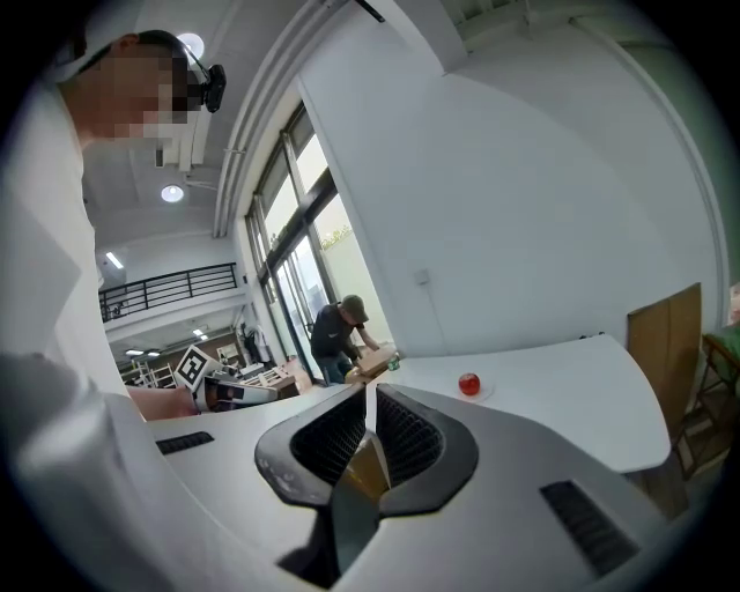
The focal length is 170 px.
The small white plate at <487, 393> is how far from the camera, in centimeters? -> About 49.3 cm.
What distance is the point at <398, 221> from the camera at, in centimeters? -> About 103.2 cm.
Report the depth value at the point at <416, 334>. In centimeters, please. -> About 111.5 cm.
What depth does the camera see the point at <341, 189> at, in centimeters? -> About 124.4 cm.
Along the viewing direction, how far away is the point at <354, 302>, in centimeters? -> About 132.6 cm.
